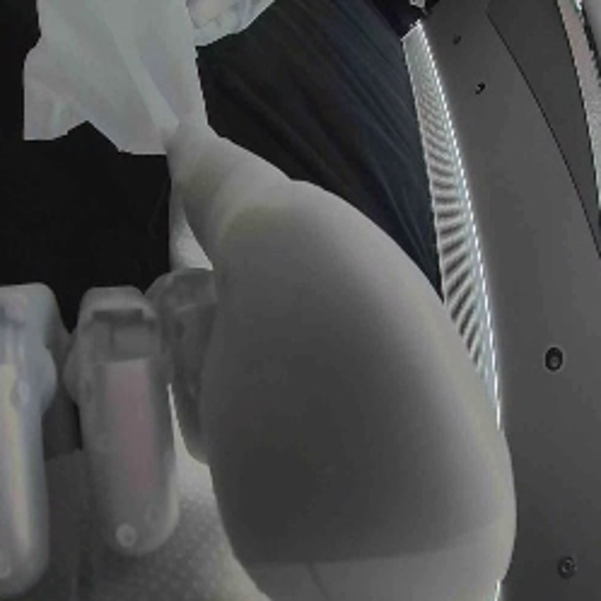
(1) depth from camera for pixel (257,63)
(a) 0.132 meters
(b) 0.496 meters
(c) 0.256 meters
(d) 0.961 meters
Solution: d
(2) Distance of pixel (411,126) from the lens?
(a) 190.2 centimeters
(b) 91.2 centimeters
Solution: a
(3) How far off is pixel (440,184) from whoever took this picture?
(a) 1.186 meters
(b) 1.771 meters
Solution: b
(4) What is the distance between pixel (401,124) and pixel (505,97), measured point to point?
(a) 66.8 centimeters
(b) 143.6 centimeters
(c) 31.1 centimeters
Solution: a
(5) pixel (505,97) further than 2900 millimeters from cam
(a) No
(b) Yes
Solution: a
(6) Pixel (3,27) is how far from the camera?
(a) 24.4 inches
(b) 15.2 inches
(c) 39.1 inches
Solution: b
